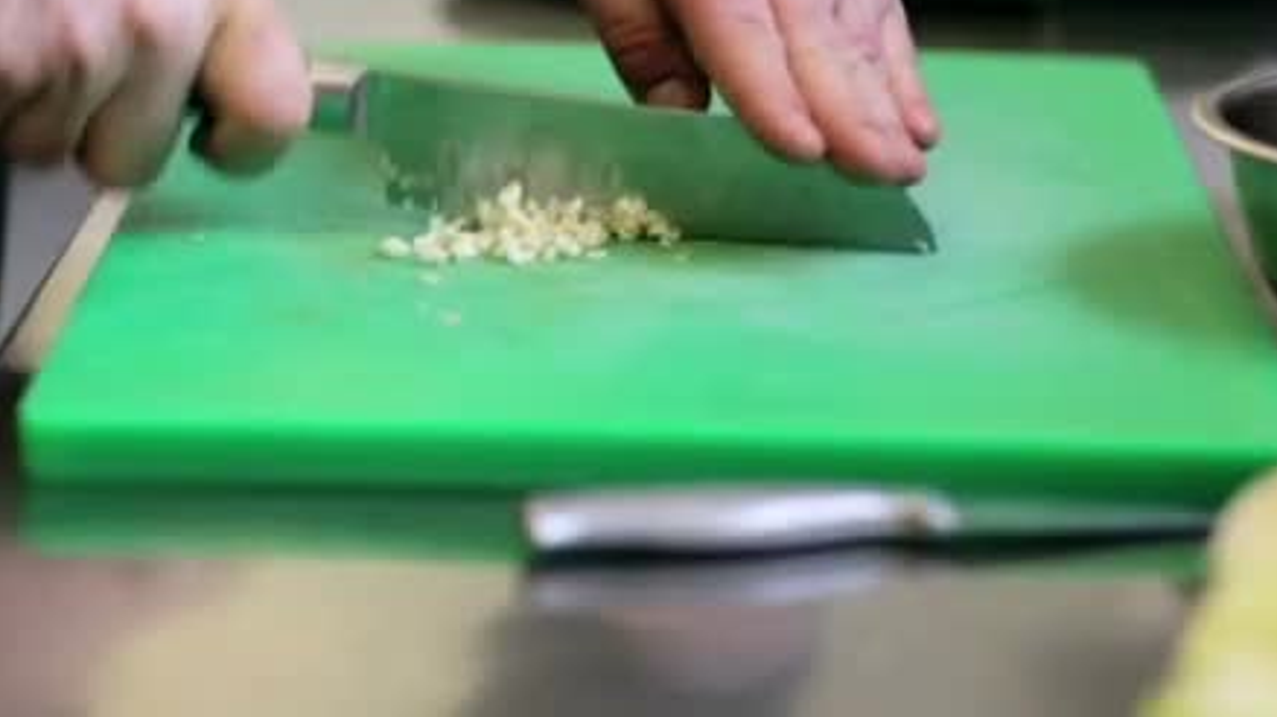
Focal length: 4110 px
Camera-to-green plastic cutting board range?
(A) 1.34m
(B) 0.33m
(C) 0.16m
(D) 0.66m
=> A
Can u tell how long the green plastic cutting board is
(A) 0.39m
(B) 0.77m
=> A
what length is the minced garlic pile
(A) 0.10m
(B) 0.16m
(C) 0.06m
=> A
